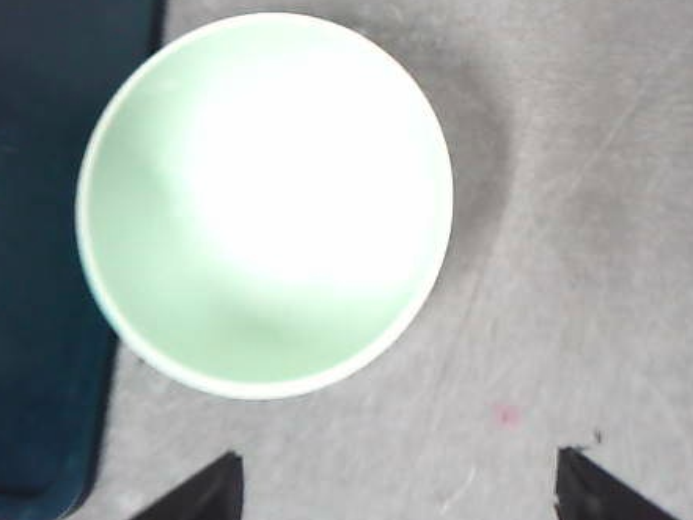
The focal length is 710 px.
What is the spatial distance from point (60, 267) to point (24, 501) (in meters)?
0.10

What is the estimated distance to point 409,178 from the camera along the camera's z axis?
292 millimetres

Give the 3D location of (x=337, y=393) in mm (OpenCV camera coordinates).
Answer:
(-4, 56, 298)

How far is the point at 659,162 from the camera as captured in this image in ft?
0.93

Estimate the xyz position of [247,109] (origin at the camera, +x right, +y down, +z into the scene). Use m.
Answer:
(-0.041, -0.063, 0.308)

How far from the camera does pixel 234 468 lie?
0.12m

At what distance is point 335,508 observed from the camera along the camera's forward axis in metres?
0.29

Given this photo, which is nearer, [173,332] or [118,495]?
[173,332]

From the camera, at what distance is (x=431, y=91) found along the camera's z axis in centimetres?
30.5

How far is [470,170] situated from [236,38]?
105mm

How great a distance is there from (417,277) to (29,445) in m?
0.19

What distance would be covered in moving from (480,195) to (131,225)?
14.0cm

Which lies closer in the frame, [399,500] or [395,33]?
[399,500]

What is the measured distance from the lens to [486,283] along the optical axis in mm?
291

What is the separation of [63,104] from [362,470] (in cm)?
20.8

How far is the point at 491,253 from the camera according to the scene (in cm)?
29.2

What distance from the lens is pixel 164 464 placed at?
0.31 metres

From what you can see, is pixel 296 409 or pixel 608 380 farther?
pixel 296 409

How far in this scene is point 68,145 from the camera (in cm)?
32.8

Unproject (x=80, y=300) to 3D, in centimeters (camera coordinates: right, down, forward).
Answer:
(-11.5, 1.8, 31.9)

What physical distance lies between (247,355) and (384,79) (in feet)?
0.38
